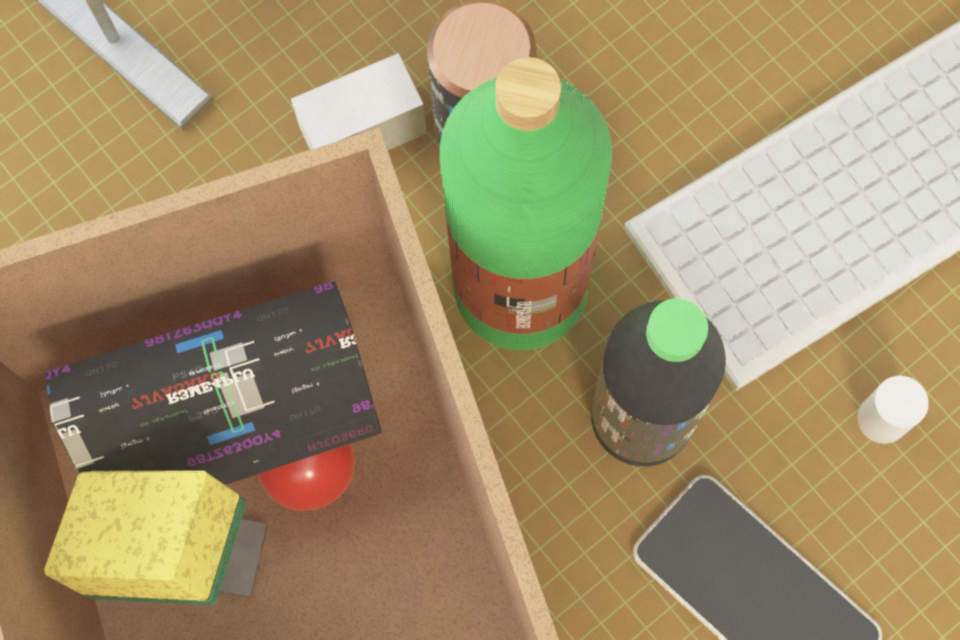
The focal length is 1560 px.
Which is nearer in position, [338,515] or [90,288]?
[90,288]

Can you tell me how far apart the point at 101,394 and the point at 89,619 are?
167 mm

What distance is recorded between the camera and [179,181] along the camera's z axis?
104.3 cm

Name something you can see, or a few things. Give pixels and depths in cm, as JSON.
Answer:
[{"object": "keyboard", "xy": [819, 213], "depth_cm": 101.3}, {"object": "box", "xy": [221, 393], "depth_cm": 85.7}]

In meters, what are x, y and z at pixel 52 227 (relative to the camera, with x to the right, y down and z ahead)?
(-0.284, -0.061, 1.036)

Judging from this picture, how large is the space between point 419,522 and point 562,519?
0.294ft

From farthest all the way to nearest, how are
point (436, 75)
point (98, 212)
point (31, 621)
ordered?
1. point (98, 212)
2. point (436, 75)
3. point (31, 621)

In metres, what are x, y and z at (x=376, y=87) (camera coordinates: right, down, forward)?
(-0.067, -0.150, 1.007)

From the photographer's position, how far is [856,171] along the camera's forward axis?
3.348 feet

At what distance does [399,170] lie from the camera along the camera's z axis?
1.04 meters

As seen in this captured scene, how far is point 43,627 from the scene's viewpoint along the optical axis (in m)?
0.82

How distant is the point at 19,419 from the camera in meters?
0.93

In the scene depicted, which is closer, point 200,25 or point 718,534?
point 718,534

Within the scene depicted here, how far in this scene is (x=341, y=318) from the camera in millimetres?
859

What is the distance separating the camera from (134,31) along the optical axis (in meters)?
1.06

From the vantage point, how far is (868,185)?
1.02 m

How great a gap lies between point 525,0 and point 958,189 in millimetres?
317

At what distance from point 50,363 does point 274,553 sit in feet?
0.59
